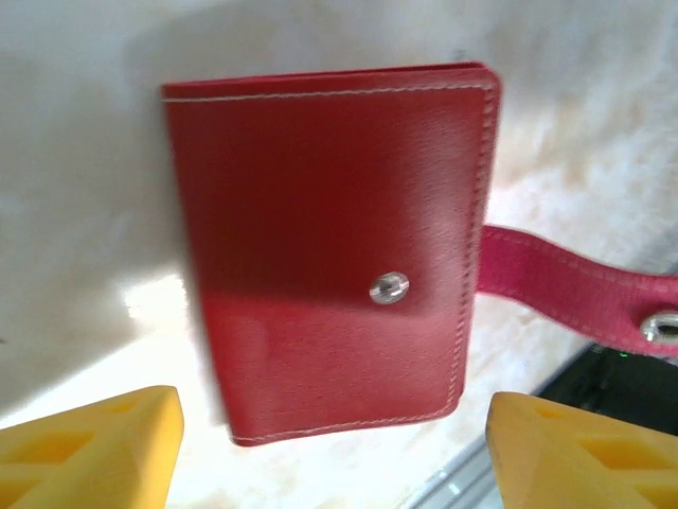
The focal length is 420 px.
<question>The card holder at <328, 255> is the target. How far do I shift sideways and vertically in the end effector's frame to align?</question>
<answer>0.002m left, then 0.027m up</answer>
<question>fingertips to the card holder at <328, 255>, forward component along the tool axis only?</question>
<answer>0.024m</answer>
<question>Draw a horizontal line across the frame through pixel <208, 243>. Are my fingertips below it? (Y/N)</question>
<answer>Y</answer>
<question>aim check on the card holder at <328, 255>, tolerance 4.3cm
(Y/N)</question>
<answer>Y</answer>
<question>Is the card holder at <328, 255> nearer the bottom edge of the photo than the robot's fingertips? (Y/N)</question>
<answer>N</answer>
